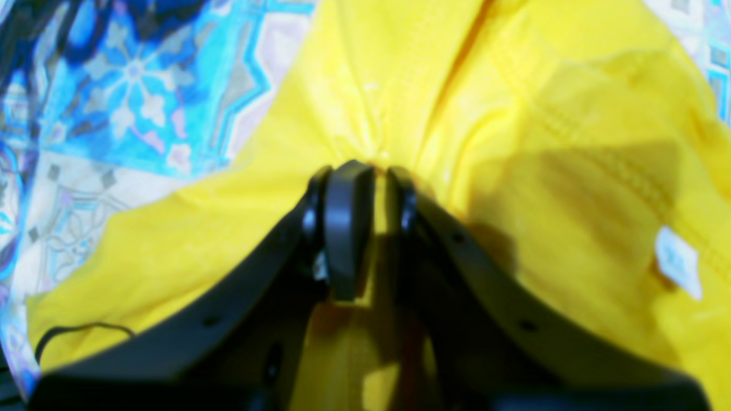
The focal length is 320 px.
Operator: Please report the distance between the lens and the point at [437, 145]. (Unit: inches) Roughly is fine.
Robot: I'd estimate 5in.
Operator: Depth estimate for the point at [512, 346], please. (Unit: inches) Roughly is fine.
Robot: That's 2in.
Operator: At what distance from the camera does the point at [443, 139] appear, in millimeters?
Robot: Roughly 117mm from the viewpoint.
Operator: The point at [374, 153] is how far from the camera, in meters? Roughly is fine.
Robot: Estimated at 0.12m.
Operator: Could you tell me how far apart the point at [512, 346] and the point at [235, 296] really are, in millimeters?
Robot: Straight line: 52mm.
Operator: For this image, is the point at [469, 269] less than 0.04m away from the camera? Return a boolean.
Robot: false
